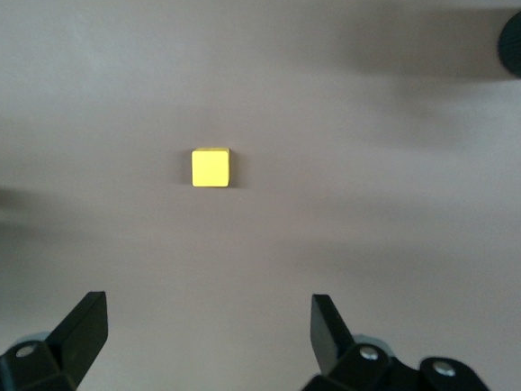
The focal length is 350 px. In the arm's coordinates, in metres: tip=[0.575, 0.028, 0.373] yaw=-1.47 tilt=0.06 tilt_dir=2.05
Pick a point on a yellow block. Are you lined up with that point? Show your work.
Yellow block: pixel (210, 161)
Where the gripper would land: (239, 181)
Error right in the image ≈ -0.039 m
Error up in the image ≈ 0.035 m
Image right, in the arm's axes = (cos(yaw), sin(yaw)) = (cos(-1.47), sin(-1.47)) = (0.101, -0.995)
Image up, in the arm's axes = (-sin(yaw), cos(yaw)) = (0.995, 0.101)
Move = error right * image right + error up * image up = -0.039 * (0.101, -0.995) + 0.035 * (0.995, 0.101) = (0.031, 0.042) m
Target = tip + move = (0.575, 0.028) + (0.031, 0.042) = (0.606, 0.070) m
Length of the move = sqrt(0.031^2 + 0.042^2) = 0.052 m
Lined up (within 0.02 m)? 0.052 >= 0.02, so no
